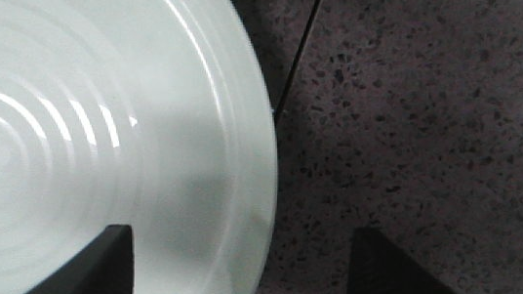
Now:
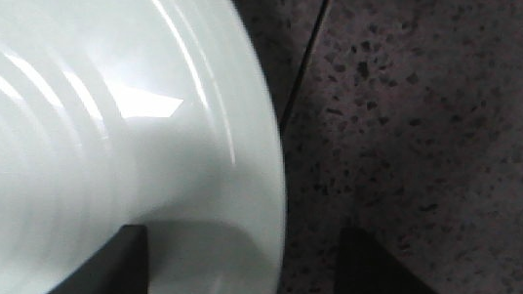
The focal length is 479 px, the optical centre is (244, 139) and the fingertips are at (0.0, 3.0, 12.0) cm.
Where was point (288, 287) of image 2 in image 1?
[279, 256]
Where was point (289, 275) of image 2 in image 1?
[280, 246]
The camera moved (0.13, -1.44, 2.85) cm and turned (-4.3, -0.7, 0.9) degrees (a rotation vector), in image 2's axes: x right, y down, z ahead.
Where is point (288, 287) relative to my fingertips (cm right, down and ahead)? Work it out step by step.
Same point in image 1: (279, 256)
Lens distortion: small
With the camera's turn undone = (279, 256) rotated by (4.3, 0.7, -0.9) degrees = (286, 218)
Shift in y = 218 - 287 = -69 px
Pixels from centre = 218 - 139 = 79 px
Depth = (focal length * move down - pixels from centre * move ahead) / shift = (479 * (-1.44) - 79 * 2.85) / (-69) = (-689.76 - 225.15) / (-69) = -914.91 / (-69) = 13.3 cm
Right of the camera = (x - centre x) * depth / focal length = (288 - 244) * 13.3 / 479 = 1.2 cm
Down from the camera = (y - centre y) * depth / focal length = (287 - 139) * 13.3 / 479 = 4.1 cm
Offset = (right, down, depth) - fingertips = (1.2, 4.1, 13.3) - (0.0, 3.0, 12.0) = (1.2, 1.1, 1.3) cm
Is that point where the fingertips would close? maybe
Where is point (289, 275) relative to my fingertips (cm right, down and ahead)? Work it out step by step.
Same point in image 1: (280, 246)
Lens distortion: small
With the camera's turn undone = (280, 246) rotated by (4.3, 0.7, -0.9) degrees = (287, 208)
Shift in y = 208 - 275 = -67 px
Pixels from centre = 208 - 139 = 69 px
Depth = (focal length * move down - pixels from centre * move ahead) / shift = (479 * (-1.44) - 69 * 2.85) / (-67) = (-689.76 - 196.65) / (-67) = -886.41 / (-67) = 13.2 cm
Right of the camera = (x - centre x) * depth / focal length = (289 - 244) * 13.2 / 479 = 1.2 cm
Down from the camera = (y - centre y) * depth / focal length = (275 - 139) * 13.2 / 479 = 3.7 cm
Offset = (right, down, depth) - fingertips = (1.2, 3.7, 13.2) - (0.0, 3.0, 12.0) = (1.2, 0.7, 1.2) cm
Is that point where the fingertips would close? maybe
